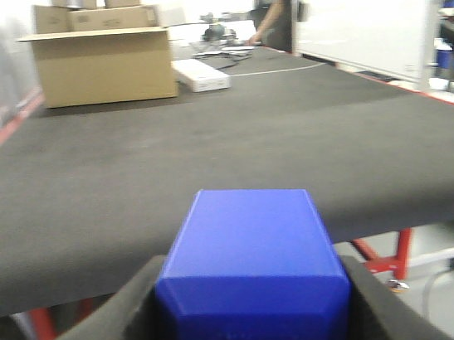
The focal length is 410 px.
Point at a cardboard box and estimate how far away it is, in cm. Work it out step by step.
Position in the image: (96, 66)
Edge pixels: (38, 71), (170, 60)
Span in the image = √((170 - 38)² + (71 - 60)²) = 132 px
Physical span ≈ 42.5 cm
Distance = focal length × physical span / span in the image = 410 × 42.5 / 132 = 132.0 cm
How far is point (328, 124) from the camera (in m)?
1.08
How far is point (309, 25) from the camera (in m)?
2.18
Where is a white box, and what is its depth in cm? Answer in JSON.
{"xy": [200, 76], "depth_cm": 160.0}
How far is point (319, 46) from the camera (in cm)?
210.2
